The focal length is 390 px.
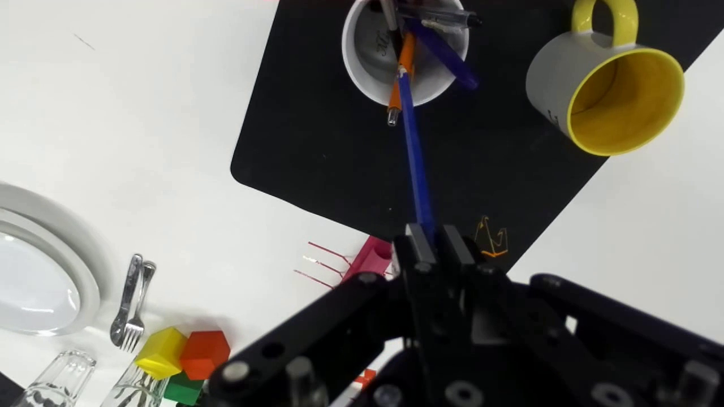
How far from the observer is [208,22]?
14.05 inches

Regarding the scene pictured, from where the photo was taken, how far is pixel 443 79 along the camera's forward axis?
28.6 cm

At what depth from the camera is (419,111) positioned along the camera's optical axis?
1.293ft

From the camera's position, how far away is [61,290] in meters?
0.527

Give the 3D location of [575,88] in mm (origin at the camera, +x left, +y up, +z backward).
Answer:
(-161, 84, -285)

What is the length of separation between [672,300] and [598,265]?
13.0cm

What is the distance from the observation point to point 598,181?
0.432 metres

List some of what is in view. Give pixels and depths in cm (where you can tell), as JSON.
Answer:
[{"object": "long blue pencil", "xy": [414, 152]}, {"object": "orange pen", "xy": [406, 53], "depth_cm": 29.4}]

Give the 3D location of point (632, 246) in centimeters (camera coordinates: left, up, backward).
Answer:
(-34.2, -5.4, -47.9)

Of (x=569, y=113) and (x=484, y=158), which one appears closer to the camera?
(x=569, y=113)

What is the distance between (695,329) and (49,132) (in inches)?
34.01

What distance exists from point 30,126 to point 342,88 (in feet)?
1.116

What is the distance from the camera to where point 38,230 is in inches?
18.59

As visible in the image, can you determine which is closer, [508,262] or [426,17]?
[426,17]

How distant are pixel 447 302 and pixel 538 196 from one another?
1.282 ft

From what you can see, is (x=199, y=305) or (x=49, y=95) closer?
(x=49, y=95)

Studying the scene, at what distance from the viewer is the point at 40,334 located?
569 millimetres

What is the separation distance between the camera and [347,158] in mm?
425
